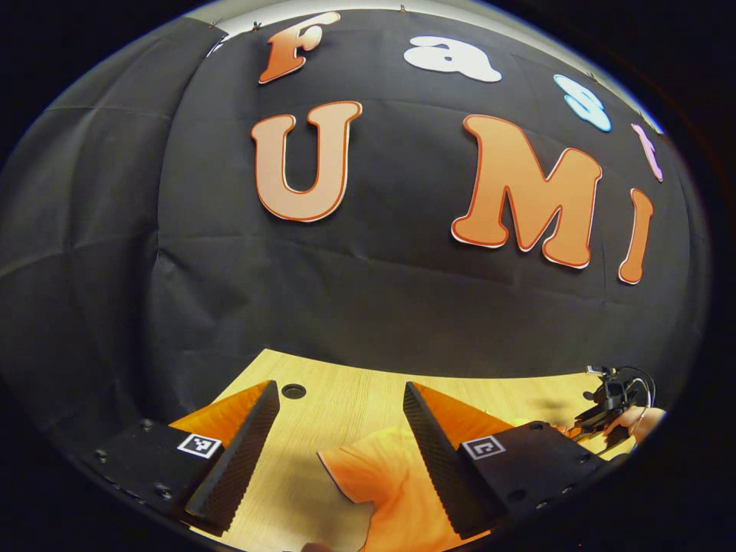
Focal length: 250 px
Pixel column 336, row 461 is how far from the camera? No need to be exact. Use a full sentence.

Pixel column 336, row 461 appears at a camera distance of 30 centimetres.

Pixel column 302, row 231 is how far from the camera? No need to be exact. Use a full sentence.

Pixel column 302, row 231 appears at a camera distance of 53 centimetres.

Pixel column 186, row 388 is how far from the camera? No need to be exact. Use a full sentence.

Pixel column 186, row 388 appears at a camera distance of 56 centimetres.

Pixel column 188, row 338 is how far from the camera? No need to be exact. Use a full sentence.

Pixel column 188, row 338 appears at a camera distance of 55 centimetres.

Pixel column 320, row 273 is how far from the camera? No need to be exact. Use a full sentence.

Pixel column 320, row 273 appears at a camera distance of 55 centimetres.

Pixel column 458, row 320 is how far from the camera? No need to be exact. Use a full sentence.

Pixel column 458, row 320 appears at a camera distance of 52 centimetres.

